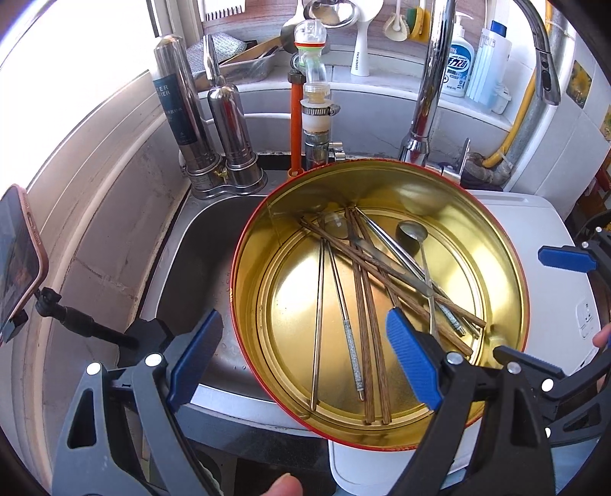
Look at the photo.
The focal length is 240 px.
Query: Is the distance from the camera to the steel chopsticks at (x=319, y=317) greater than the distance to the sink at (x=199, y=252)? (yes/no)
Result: no
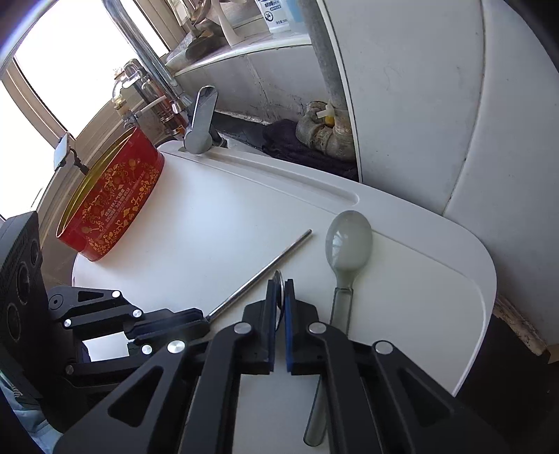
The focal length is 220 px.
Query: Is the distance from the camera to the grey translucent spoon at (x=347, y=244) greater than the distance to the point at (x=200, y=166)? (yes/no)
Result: no
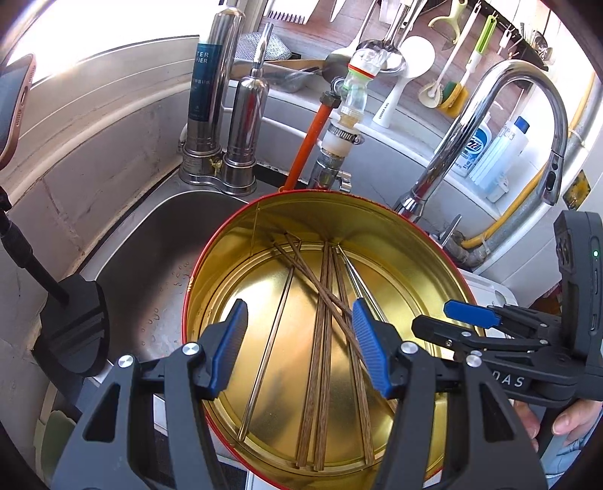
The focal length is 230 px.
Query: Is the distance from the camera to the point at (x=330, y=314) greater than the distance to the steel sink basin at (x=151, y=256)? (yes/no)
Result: no
